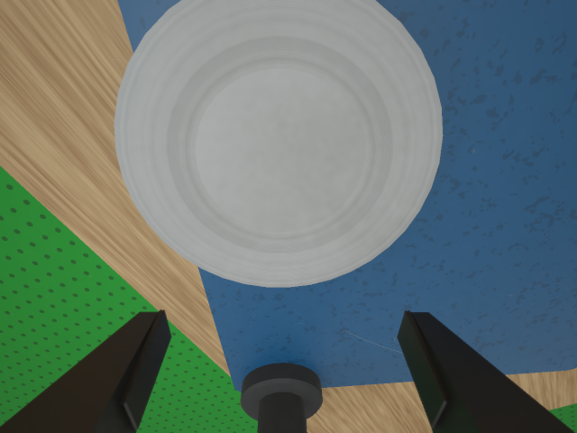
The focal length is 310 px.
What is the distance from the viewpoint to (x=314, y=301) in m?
0.281

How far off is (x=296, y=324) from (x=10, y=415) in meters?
2.016

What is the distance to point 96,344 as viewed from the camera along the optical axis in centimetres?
124.6

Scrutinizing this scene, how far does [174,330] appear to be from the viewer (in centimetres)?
121.6

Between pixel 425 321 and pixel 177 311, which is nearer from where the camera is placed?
pixel 425 321

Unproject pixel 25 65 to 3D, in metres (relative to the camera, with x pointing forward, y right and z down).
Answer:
(0.177, -0.151, -0.087)

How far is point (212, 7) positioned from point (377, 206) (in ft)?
0.503

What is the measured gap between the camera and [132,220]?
0.761 ft

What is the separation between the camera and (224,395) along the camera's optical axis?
57.57 inches

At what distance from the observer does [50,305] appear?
3.698 feet

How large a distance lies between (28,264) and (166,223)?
1.142m

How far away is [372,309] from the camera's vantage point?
0.289 meters

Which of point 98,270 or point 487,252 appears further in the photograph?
point 98,270

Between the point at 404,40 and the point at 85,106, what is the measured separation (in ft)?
0.618

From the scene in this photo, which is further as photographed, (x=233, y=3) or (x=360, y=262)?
(x=360, y=262)

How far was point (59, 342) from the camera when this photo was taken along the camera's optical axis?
123.4cm

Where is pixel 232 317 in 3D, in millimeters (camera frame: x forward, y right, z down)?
(289, -53, 95)
